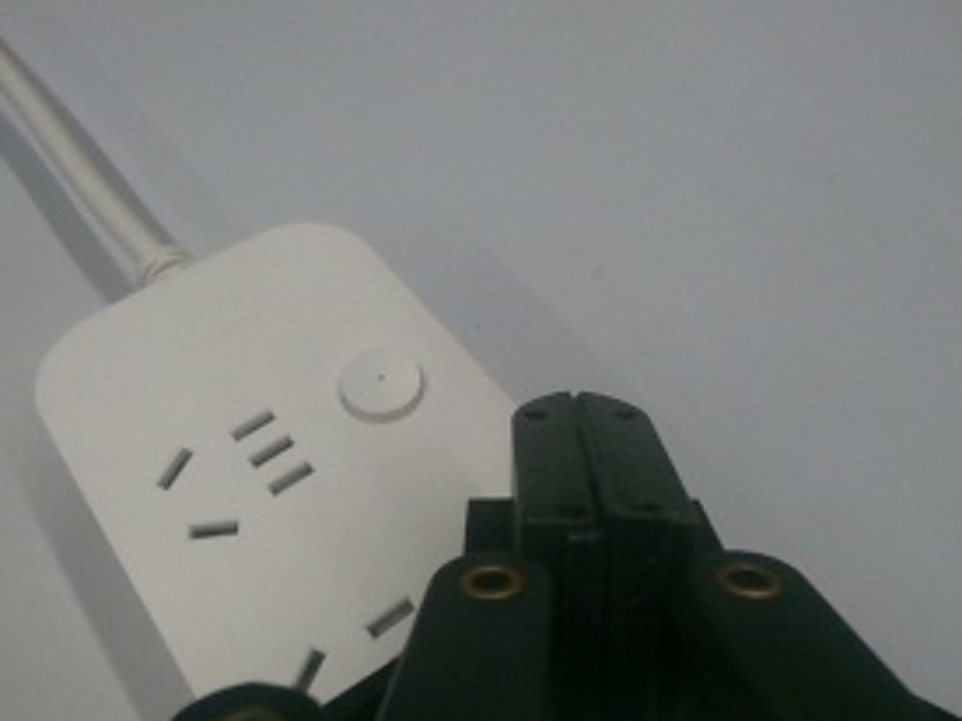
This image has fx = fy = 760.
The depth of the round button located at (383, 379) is 13.5 centimetres.
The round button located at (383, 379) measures 1.5 centimetres across.
